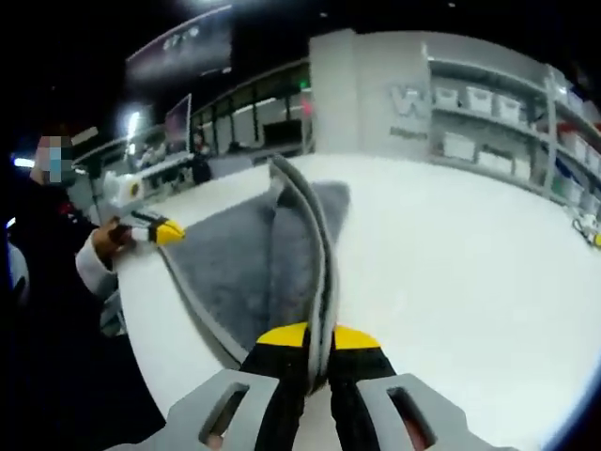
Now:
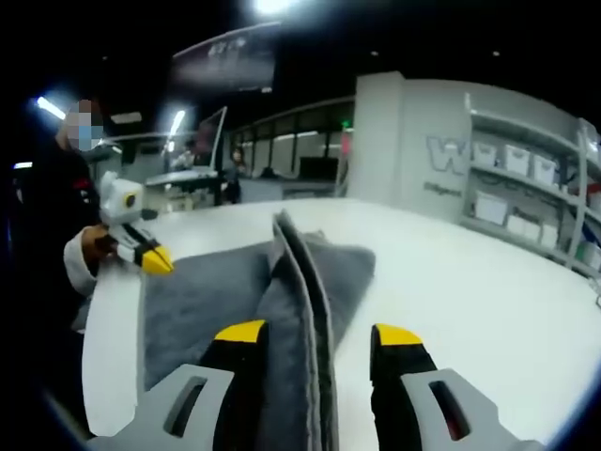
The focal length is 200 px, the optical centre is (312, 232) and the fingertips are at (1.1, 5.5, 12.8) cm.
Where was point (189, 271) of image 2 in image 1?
[199, 232]
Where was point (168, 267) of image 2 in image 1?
[180, 234]
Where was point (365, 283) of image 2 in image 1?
[345, 210]
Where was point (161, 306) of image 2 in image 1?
[188, 260]
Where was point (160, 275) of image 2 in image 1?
[175, 243]
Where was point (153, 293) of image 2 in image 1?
[177, 254]
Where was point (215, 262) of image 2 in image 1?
[219, 220]
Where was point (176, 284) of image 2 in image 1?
[192, 243]
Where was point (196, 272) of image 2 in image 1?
[206, 230]
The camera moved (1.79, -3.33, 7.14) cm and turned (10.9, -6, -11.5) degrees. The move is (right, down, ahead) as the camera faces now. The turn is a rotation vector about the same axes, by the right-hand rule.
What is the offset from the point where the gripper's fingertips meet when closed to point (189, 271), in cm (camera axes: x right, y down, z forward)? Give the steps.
Same point in image 1: (199, 232)
Lens distortion: too large to triangulate
Depth by eye ≈ 24.7 cm
Right of the camera ≈ -17.9 cm
Down from the camera ≈ 5.6 cm
From the fingertips = (right, down, depth) - fingertips = (-17.9, 5.6, 24.7) - (1.1, 5.5, 12.8) = (-19.0, 0.1, 11.9) cm
If I closed now, would that point be between the fingertips? no
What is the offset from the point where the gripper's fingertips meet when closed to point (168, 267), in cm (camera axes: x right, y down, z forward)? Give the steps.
Same point in image 1: (180, 234)
Lens distortion: too large to triangulate
Depth by eye ≈ 24.3 cm
Right of the camera ≈ -21.8 cm
Down from the camera ≈ 5.2 cm
From the fingertips = (right, down, depth) - fingertips = (-21.8, 5.2, 24.3) - (1.1, 5.5, 12.8) = (-22.9, -0.3, 11.5) cm
If I closed now, would that point be between the fingertips? no
